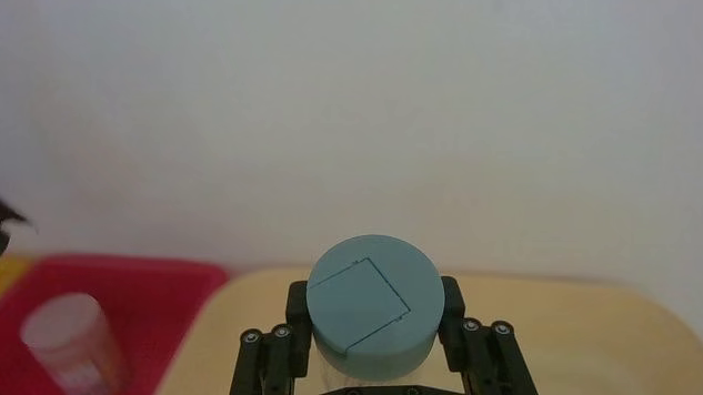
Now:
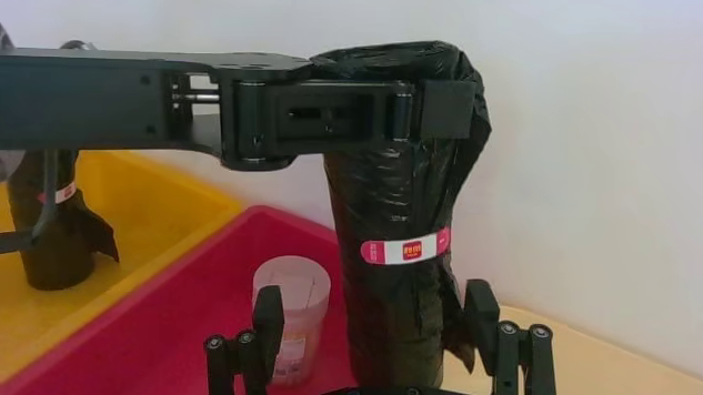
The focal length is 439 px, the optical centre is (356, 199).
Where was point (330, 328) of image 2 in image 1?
[143, 341]
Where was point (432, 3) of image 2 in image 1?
[83, 50]
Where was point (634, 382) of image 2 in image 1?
hidden
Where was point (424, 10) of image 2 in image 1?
[81, 57]
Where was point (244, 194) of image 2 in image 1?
[30, 252]
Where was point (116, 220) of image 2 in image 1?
out of view
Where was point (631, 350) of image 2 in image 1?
hidden
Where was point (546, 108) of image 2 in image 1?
[212, 109]
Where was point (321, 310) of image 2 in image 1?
[93, 334]
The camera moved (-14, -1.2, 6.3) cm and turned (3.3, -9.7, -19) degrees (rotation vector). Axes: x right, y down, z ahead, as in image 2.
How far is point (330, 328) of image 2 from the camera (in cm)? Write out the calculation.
Same point in image 1: (143, 341)
Lens distortion: small
With the camera's turn undone = (143, 341) rotated by (-3.3, 9.7, 19) degrees = (189, 296)
Disparity in x = 189 - 330 = -141 px
Pixels from centre = 189 - 356 = -167 px
Depth = (focal length * move right - pixels from centre * move ahead) / disparity = (439 * (-14) - (-167) * 6.3) / (-141) = (-6146 - (-1052.1)) / (-141) = -5093.9 / (-141) = 36.1 cm
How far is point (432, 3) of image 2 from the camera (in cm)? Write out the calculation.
Same point in image 1: (83, 50)
Lens distortion: small
With the camera's turn undone = (83, 50) rotated by (-3.3, 9.7, 19) degrees = (232, 26)
Disparity in x = 232 - 432 = -200 px
Pixels from centre = 232 - 356 = -124 px
Depth = (focal length * move right - pixels from centre * move ahead) / disparity = (439 * (-14) - (-124) * 6.3) / (-200) = (-6146 - (-781.2)) / (-200) = -5364.8 / (-200) = 26.8 cm
